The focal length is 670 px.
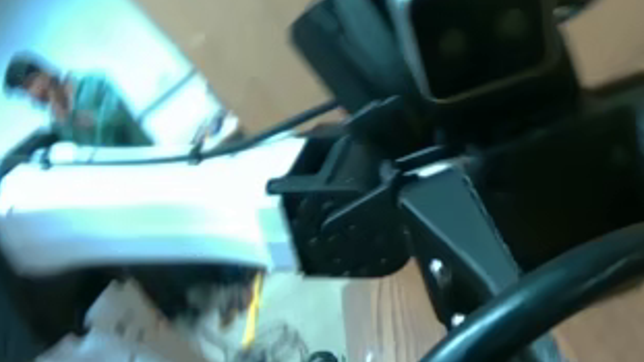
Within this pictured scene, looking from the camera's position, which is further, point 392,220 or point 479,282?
point 392,220

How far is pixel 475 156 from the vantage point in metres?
0.213

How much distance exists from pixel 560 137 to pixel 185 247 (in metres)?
0.230

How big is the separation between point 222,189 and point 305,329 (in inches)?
104.10

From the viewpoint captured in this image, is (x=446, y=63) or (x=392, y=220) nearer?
(x=446, y=63)

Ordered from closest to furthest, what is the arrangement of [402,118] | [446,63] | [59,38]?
[446,63] < [402,118] < [59,38]

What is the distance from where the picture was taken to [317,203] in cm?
32.0

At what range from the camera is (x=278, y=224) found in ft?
1.093

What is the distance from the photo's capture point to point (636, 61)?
98.9 centimetres

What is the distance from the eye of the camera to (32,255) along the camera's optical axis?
1.342ft

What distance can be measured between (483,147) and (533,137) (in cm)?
1.7

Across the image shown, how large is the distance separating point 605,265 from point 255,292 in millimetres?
3593

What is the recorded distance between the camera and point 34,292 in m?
0.426

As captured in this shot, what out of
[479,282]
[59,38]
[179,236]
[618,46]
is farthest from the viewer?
[59,38]

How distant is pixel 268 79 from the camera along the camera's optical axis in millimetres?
1016

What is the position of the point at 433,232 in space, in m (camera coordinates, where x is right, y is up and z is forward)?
(0.032, -0.015, 0.192)

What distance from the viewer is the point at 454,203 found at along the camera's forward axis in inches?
7.68

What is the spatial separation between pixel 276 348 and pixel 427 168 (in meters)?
2.833

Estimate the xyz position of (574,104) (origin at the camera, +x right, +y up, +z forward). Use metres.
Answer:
(0.085, 0.026, 0.217)

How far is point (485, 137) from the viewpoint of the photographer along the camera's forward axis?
22.0 centimetres

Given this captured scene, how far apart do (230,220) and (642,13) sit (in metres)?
0.868

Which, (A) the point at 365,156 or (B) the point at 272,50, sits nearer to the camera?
(A) the point at 365,156

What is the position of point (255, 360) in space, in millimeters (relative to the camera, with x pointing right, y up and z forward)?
(-277, -779, 3016)
